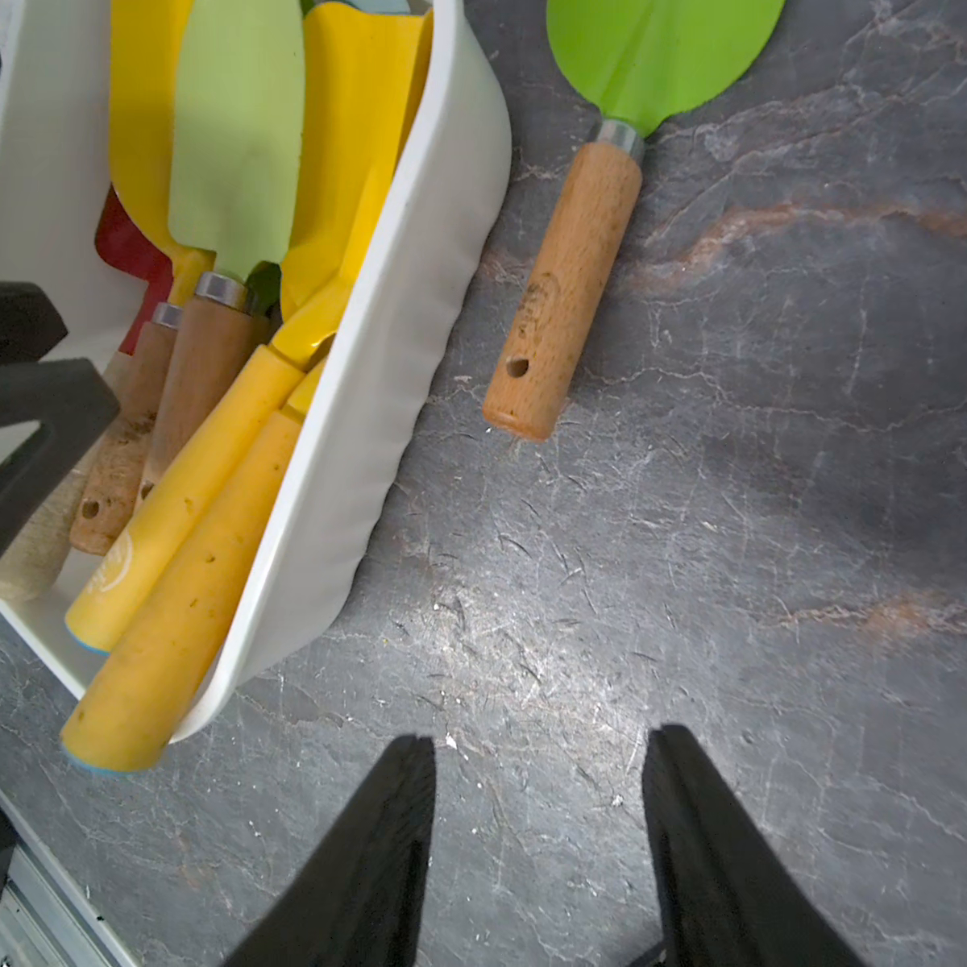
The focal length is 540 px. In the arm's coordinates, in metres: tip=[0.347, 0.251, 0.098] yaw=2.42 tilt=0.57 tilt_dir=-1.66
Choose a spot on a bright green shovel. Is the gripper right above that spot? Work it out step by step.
Bright green shovel: pixel (650, 58)
Spot straight below the gripper: (638, 632)
Error right in the picture: about 0.005 m
Error up in the picture: about 0.165 m
Picture right, in the arm's axes = (cos(yaw), sin(yaw)) = (cos(2.42), sin(2.42)) = (-0.751, 0.661)
Picture up, in the arm's axes = (-sin(yaw), cos(yaw)) = (-0.661, -0.751)
Move = error right * picture right + error up * picture up = 0.005 * (-0.751, 0.661) + 0.165 * (-0.661, -0.751) = (-0.113, -0.121) m
Target = tip + move = (0.347, 0.251) + (-0.113, -0.121) = (0.234, 0.130) m
Length of the move = sqrt((-0.113)^2 + (-0.121)^2) = 0.166 m
Lined up (within 0.02 m)? 0.166 >= 0.02, so no
